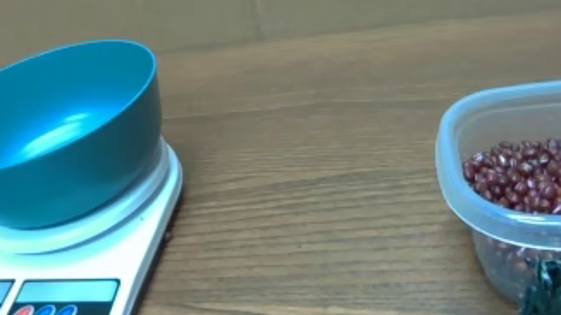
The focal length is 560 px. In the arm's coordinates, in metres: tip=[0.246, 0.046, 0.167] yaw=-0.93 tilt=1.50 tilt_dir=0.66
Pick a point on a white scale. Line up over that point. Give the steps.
White scale: pixel (66, 272)
Where the gripper would land: below the picture
Gap right in the picture ≈ -0.152 m
Gap up in the picture ≈ 0.176 m
Picture right, in the arm's axes = (cos(yaw), sin(yaw)) = (cos(-0.93), sin(-0.93)) = (0.598, -0.802)
Picture up, in the arm's axes = (-sin(yaw), cos(yaw)) = (0.802, 0.598)
Move = gap right × picture right + gap up × picture up = -0.152 × (0.598, -0.802) + 0.176 × (0.802, 0.598) = (0.050, 0.227) m
Goal = tip + move = (0.246, 0.046) + (0.050, 0.227) = (0.296, 0.273) m
Length of the move = √(0.050² + 0.227²) = 0.232 m
Lined up already (within 0.02 m)? 0.232 ≥ 0.02, so no
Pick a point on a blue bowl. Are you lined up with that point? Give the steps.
Blue bowl: pixel (47, 157)
Where the gripper would land: below the picture
Gap right in the picture ≈ -0.137 m
Gap up in the picture ≈ 0.187 m
Picture right, in the arm's axes = (cos(yaw), sin(yaw)) = (cos(-0.93), sin(-0.93)) = (0.598, -0.802)
Picture up, in the arm's axes = (-sin(yaw), cos(yaw)) = (0.802, 0.598)
Move = gap right × picture right + gap up × picture up = -0.137 × (0.598, -0.802) + 0.187 × (0.802, 0.598) = (0.068, 0.222) m
Goal = tip + move = (0.246, 0.046) + (0.068, 0.222) = (0.314, 0.268) m
Length of the move = √(0.068² + 0.222²) = 0.232 m
Lined up (within 0.02 m)? 0.232 ≥ 0.02, so no
